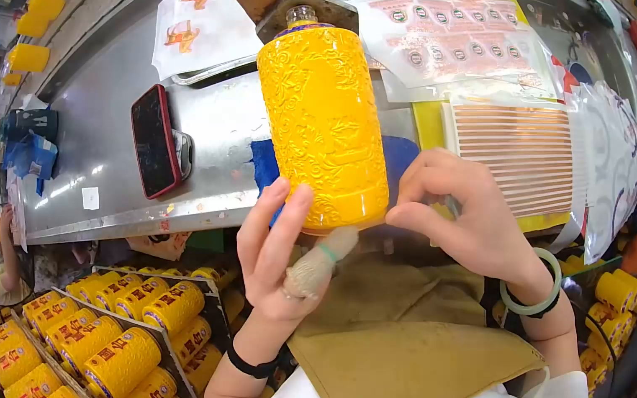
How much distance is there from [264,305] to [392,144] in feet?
0.645

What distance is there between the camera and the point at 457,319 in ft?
1.051

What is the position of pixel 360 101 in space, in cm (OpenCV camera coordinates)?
(3.0, -6.9, 17.1)

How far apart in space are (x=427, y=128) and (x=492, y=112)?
0.090 meters

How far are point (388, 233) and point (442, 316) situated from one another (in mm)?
174

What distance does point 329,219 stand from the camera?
186 millimetres

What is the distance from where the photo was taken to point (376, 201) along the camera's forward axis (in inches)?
7.50

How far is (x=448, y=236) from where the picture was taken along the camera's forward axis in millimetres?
170

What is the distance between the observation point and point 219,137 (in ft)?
1.047

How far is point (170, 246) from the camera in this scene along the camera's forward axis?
2.061 feet

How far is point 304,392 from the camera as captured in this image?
0.616ft

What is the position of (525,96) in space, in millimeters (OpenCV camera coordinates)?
(275, -139, 238)

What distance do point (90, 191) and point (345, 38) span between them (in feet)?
1.754

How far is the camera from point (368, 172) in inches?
7.20

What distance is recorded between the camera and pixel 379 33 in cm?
25.7

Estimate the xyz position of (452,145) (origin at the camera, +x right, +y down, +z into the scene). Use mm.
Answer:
(148, -60, 254)

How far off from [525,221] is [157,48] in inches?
23.66
